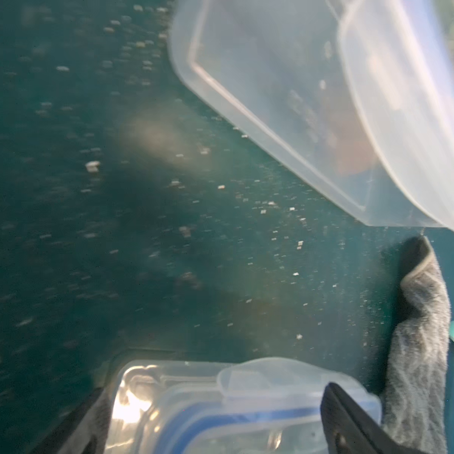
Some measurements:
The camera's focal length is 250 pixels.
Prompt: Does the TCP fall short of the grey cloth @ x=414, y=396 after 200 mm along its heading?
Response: No

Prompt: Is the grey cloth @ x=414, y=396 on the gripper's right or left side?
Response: right

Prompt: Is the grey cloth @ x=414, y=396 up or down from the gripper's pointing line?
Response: Down

